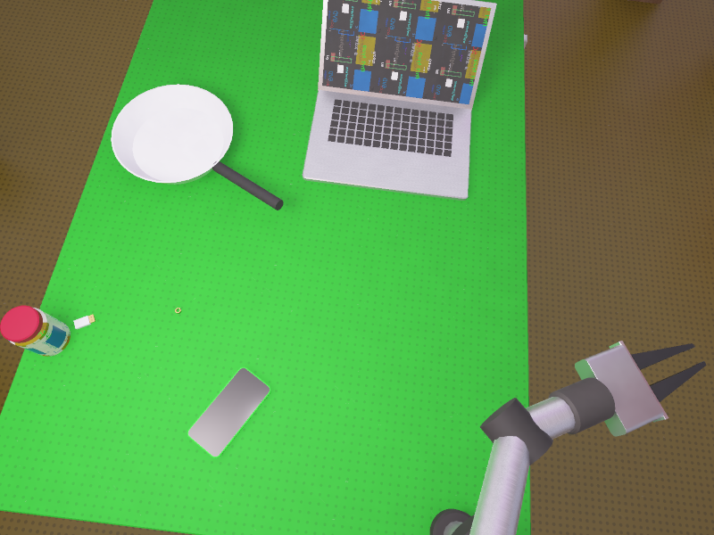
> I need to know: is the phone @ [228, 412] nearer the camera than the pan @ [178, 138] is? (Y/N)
Y
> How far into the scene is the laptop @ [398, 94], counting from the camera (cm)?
about 111.4 centimeters
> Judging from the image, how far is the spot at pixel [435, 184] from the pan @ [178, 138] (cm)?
about 54.6 centimeters
